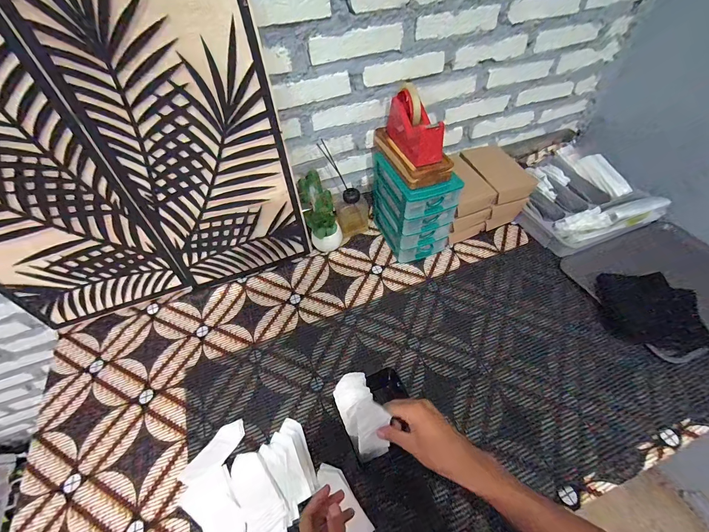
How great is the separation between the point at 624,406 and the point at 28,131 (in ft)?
3.47

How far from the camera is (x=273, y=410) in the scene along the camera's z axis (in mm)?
571

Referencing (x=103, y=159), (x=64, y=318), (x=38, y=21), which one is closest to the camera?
(x=38, y=21)

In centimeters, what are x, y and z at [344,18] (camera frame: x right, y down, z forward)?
(-1.8, -43.8, 54.5)

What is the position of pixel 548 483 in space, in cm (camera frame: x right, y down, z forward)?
(30.4, 34.0, 48.1)

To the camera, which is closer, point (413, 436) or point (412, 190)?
point (413, 436)

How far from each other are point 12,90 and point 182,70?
222 millimetres

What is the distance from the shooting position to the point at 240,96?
0.54m

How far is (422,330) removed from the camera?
0.65 metres

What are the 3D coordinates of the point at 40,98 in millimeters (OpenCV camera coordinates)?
(-456, -244, 446)

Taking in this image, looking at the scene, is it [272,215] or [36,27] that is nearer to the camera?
[36,27]

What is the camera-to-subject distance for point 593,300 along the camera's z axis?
66.6 centimetres

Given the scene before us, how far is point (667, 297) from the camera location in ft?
1.98

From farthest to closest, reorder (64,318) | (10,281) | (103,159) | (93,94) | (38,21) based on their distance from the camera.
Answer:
(64,318)
(10,281)
(103,159)
(93,94)
(38,21)

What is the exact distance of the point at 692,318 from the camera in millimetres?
577

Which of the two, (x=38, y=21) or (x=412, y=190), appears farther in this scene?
(x=412, y=190)

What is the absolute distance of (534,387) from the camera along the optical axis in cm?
56.8

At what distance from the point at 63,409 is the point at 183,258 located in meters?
0.35

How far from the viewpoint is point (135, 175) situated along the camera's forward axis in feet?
1.82

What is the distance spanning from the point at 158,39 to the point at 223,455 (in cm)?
65.8

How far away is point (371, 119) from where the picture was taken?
703 mm

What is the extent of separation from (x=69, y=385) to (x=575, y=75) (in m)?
1.39

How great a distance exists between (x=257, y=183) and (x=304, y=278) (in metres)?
0.25
